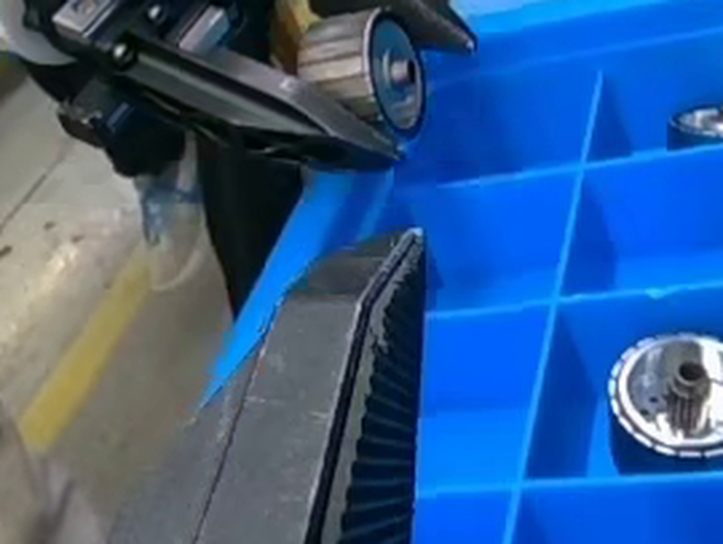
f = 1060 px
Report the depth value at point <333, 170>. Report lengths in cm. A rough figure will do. 27 centimeters.
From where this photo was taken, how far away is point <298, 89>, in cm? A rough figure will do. 25 centimeters.
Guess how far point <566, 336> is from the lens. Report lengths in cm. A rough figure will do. 23 centimeters.
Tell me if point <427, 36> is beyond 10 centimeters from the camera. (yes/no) Yes.
